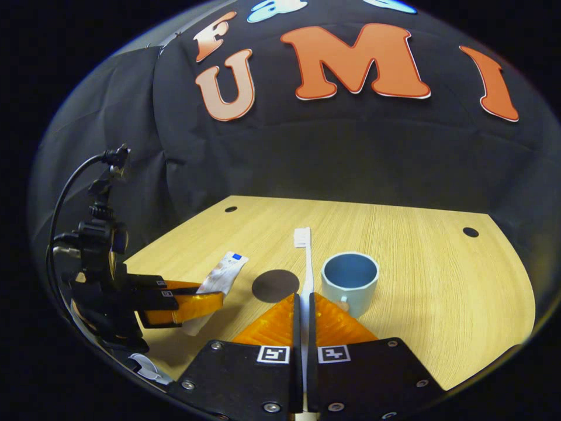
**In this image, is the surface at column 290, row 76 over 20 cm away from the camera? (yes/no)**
yes

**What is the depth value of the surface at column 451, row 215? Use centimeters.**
41.3 cm or so.

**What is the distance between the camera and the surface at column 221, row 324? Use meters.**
I'd estimate 0.257 m.

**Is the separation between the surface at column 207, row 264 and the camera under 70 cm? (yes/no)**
yes

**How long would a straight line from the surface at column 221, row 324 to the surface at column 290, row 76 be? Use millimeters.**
About 734 mm apart.

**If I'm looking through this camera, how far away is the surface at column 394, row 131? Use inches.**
Close to 16.0 in.

